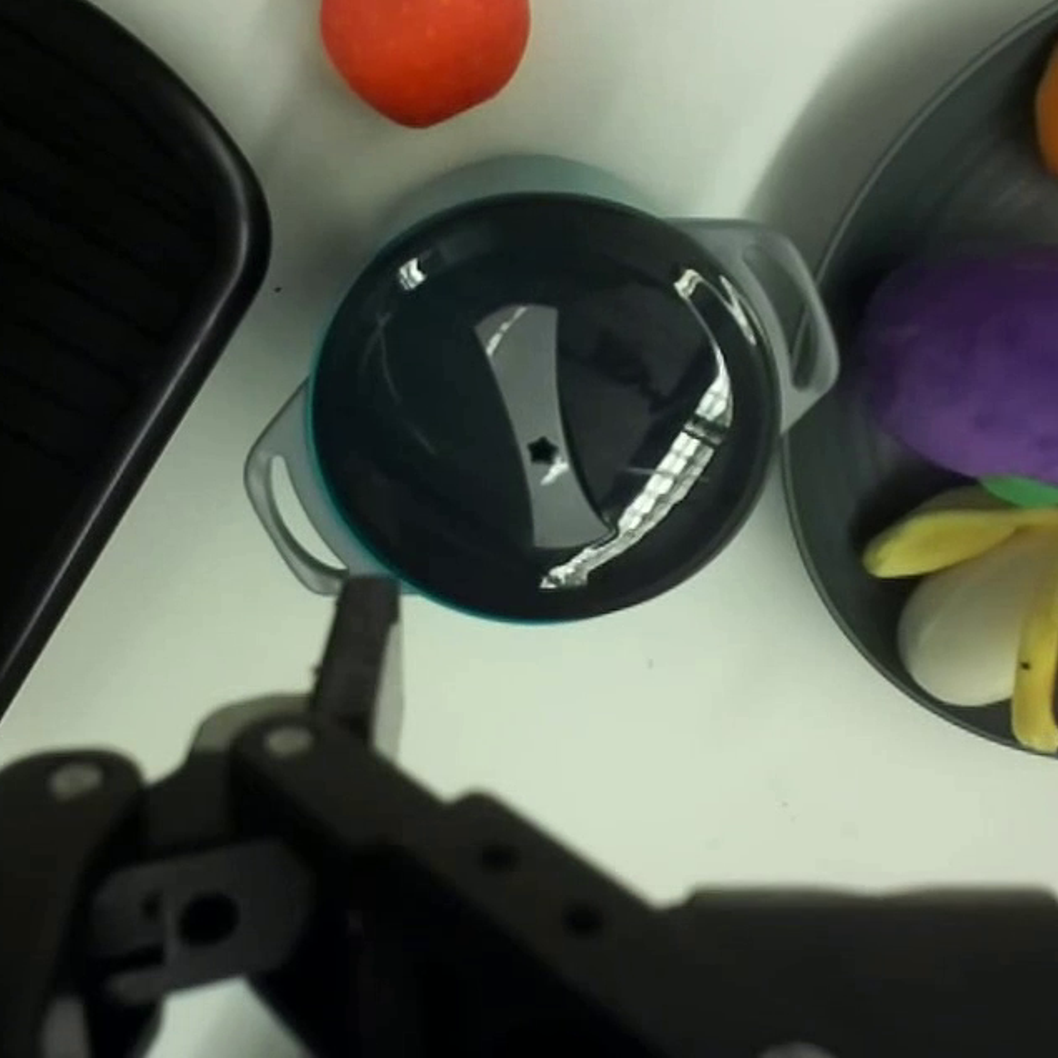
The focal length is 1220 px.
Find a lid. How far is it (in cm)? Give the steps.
Pixel: (458, 426)
Endpoints: (329, 325), (756, 490)
Apparent size = √((756 - 329)² + (490 - 325)²) = 458 px
Real size ≈ 11.2 cm
Depth = focal length × real size / apparent size = 1220 × 11.2 / 458 = 29.8 cm
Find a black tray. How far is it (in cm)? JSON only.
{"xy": [217, 293], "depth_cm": 34.3}
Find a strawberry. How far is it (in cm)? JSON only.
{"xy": [425, 19], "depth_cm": 29.8}
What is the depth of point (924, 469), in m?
0.386
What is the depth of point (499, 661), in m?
0.424
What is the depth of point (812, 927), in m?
0.094
